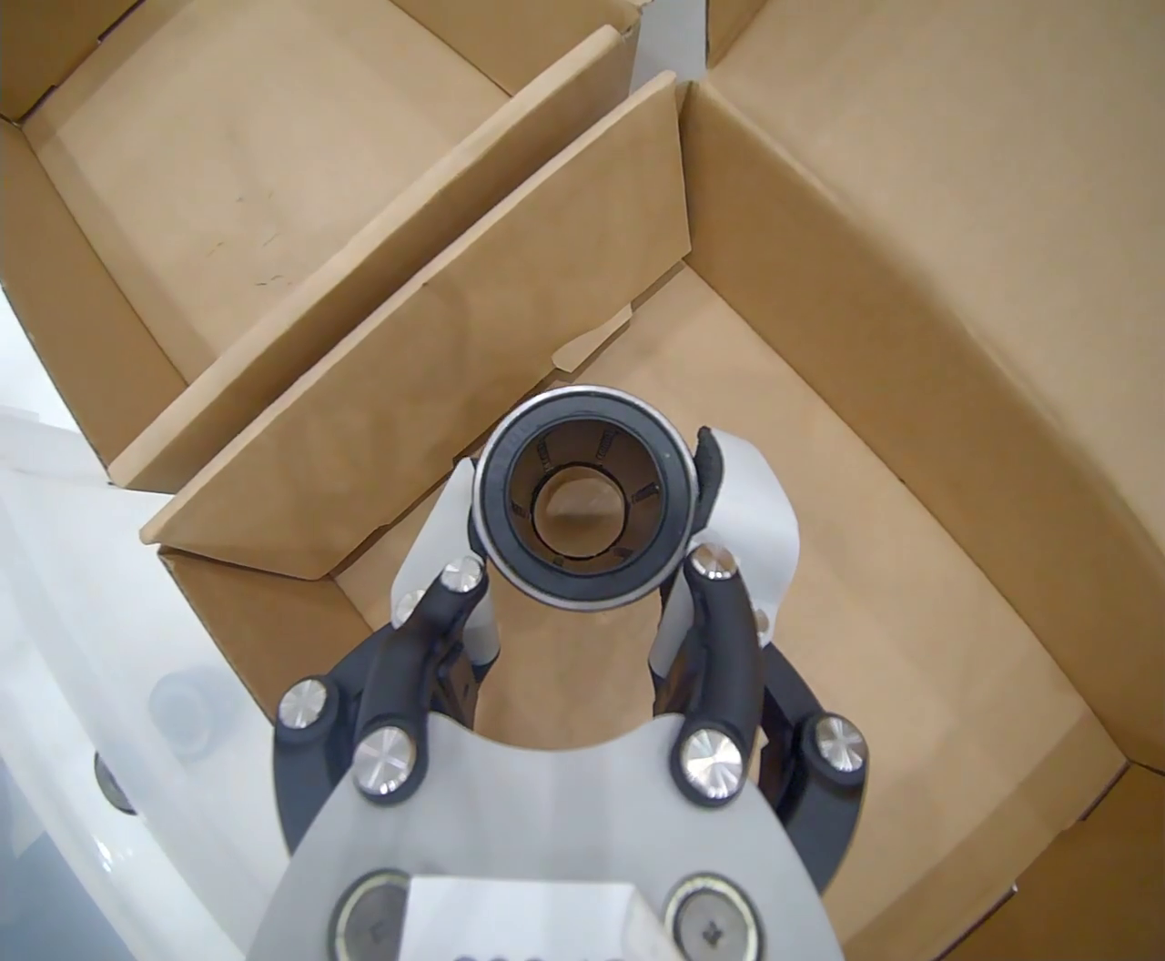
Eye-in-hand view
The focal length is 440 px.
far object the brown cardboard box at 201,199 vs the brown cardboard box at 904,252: the brown cardboard box at 201,199
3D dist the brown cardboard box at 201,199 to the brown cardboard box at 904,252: 29 cm
